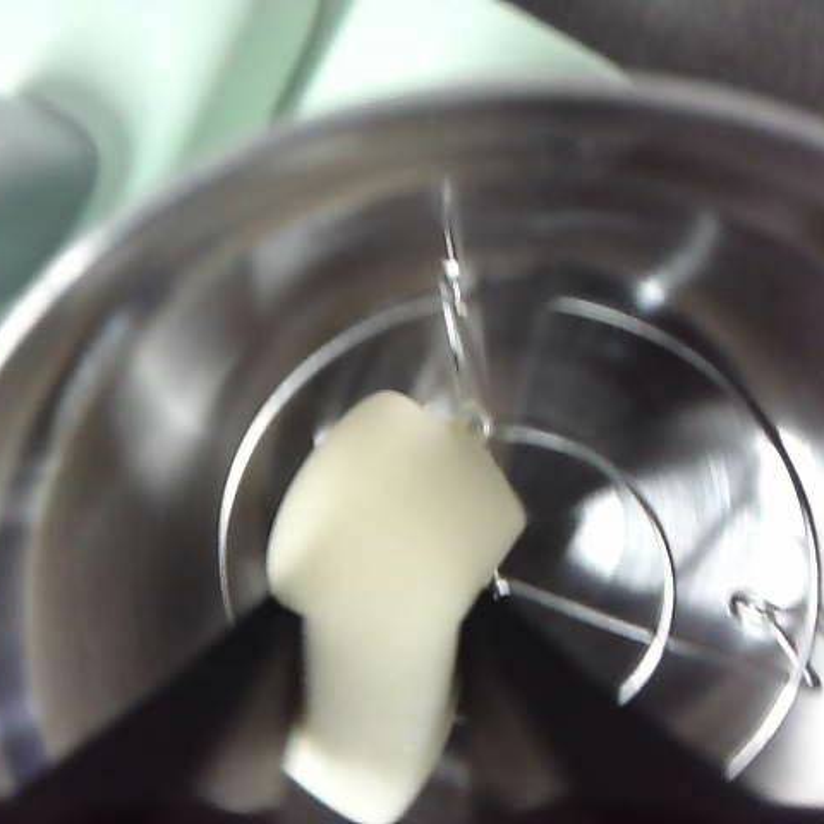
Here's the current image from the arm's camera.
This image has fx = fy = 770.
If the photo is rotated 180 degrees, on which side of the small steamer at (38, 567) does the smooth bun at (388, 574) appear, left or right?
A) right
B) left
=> B)
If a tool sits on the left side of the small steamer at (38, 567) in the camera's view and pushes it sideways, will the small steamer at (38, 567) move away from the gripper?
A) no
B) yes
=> A)
